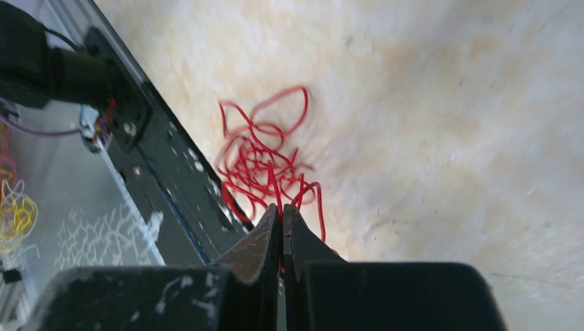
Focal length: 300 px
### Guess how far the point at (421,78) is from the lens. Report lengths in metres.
0.189 m

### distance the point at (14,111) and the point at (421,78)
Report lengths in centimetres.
74.3 cm

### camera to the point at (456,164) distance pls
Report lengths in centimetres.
17.9 cm

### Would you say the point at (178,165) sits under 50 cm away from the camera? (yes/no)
yes

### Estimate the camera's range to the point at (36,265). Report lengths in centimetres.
53.1 cm

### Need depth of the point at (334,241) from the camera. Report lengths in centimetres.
22.4 cm

